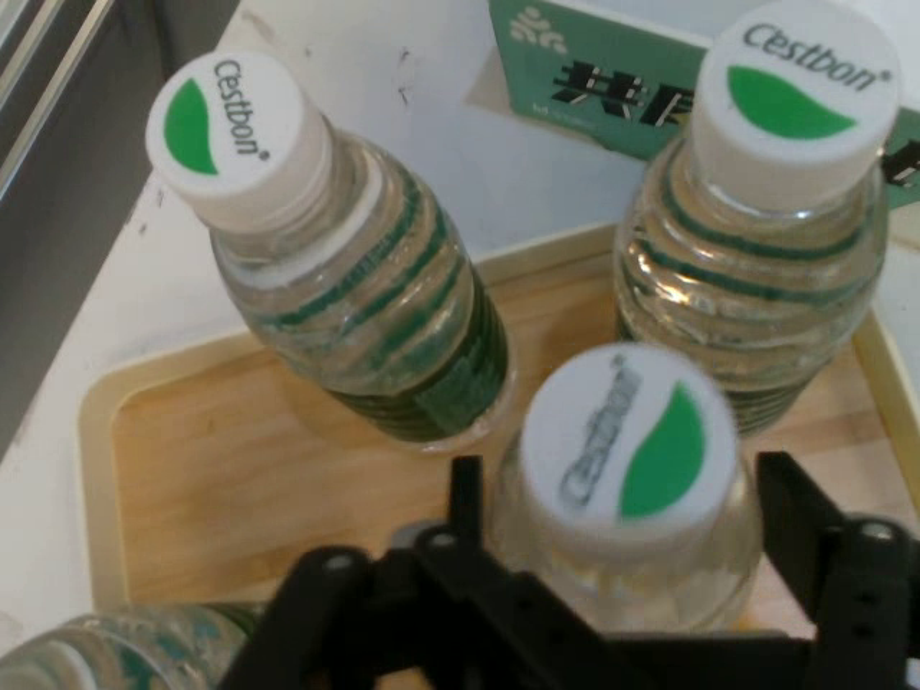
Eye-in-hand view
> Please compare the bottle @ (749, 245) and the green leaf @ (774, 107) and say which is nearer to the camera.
The green leaf.
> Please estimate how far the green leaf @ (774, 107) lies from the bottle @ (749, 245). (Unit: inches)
~1.2 in.
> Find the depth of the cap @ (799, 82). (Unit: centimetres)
~14.2 cm.
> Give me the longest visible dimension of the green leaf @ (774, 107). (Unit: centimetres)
~1.8 cm.
